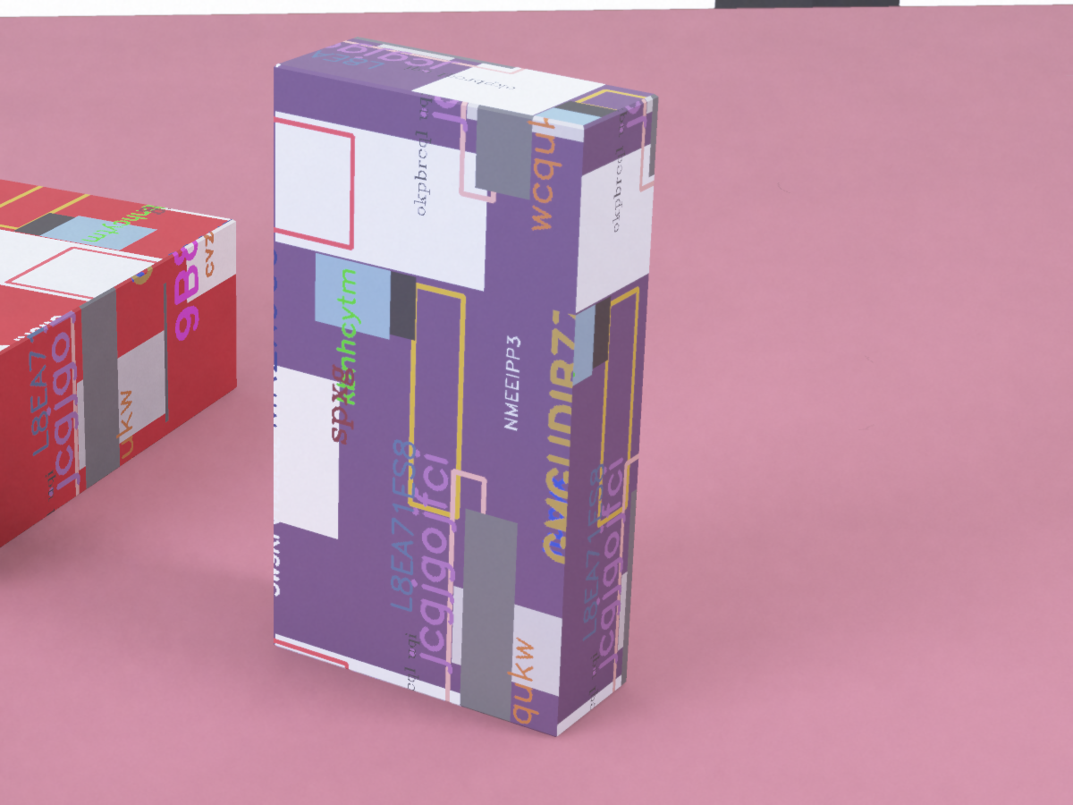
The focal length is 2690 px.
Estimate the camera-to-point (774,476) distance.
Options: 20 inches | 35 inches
35 inches
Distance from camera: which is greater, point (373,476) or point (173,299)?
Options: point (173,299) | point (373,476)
point (173,299)
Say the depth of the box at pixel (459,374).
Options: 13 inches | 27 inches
27 inches
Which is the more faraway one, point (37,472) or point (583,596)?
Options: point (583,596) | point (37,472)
point (37,472)
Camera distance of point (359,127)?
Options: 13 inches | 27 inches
27 inches
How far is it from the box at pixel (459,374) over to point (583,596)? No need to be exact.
3 inches
